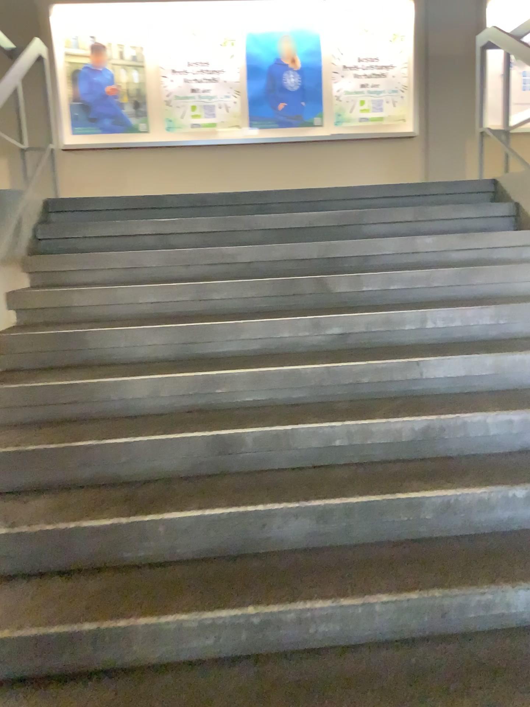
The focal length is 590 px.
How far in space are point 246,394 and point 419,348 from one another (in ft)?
2.76

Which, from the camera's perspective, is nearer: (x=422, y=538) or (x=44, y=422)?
(x=422, y=538)

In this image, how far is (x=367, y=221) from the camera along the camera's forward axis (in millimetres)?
3369

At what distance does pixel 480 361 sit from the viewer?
2.52 m

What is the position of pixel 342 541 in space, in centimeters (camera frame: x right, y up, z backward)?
(26, -64, -192)

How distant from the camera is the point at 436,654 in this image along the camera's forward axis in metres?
1.63

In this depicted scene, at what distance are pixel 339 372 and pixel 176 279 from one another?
1064 millimetres

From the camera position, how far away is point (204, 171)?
12.7 feet

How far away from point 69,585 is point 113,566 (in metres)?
0.16

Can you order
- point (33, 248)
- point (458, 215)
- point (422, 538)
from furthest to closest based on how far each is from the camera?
point (458, 215)
point (33, 248)
point (422, 538)

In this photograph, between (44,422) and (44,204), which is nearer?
(44,422)

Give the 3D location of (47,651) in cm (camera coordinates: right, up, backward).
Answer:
(-61, -86, -165)

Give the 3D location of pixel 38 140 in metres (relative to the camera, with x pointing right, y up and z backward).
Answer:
(-1.29, 1.17, -3.36)

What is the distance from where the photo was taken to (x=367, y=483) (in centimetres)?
200

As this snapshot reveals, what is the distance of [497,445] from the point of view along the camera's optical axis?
2.19 metres

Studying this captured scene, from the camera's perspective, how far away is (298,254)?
3131 mm

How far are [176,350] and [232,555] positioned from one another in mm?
959

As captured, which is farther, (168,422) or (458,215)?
(458,215)

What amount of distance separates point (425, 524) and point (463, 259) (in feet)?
5.21

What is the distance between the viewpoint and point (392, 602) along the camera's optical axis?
5.45ft

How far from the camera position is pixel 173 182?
12.4ft

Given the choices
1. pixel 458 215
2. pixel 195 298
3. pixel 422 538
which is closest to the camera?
pixel 422 538

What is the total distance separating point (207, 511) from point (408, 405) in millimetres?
926
